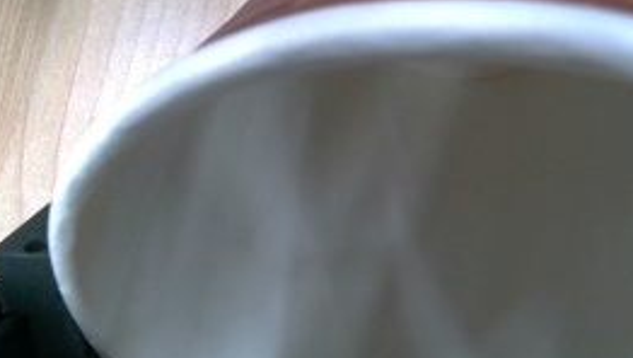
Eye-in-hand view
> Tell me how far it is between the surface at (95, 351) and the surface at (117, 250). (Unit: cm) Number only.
1.6
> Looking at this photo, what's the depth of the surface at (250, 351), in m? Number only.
0.089
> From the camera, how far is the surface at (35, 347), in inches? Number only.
2.9
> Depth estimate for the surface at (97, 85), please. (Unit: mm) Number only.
184
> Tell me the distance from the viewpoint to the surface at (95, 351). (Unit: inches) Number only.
2.9
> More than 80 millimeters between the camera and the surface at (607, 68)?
No.
